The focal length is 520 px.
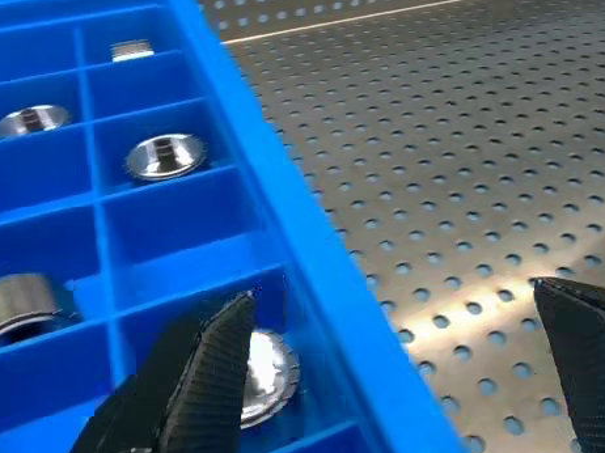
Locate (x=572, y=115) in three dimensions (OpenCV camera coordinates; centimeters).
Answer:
(16.5, -6.8, 30.1)

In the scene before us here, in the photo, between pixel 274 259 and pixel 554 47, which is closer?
pixel 274 259

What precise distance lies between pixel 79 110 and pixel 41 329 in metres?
0.14

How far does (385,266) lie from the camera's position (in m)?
0.22

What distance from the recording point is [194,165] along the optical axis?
0.726 feet

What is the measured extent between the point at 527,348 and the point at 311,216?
3.98 inches

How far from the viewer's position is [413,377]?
10.9 centimetres

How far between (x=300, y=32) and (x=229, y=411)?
0.36 metres

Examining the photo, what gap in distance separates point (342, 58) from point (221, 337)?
31.4 centimetres

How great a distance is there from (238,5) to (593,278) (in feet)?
1.00

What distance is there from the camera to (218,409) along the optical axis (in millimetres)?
84

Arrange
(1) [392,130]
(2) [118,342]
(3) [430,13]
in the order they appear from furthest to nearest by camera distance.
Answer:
(3) [430,13]
(1) [392,130]
(2) [118,342]

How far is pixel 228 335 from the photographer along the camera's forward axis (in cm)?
9.4

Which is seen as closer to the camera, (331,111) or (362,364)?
(362,364)

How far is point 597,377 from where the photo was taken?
0.08 m

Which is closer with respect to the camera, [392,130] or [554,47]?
[392,130]

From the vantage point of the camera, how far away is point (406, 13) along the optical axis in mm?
422

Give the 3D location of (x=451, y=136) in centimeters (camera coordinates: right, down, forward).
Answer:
(8.5, -5.1, 28.9)

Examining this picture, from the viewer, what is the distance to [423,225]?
0.24 metres

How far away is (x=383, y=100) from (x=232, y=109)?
15.3 centimetres

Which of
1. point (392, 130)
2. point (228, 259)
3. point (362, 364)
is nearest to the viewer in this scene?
point (362, 364)

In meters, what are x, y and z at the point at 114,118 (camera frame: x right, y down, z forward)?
(-0.080, -0.046, 0.228)

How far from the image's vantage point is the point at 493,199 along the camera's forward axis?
249mm
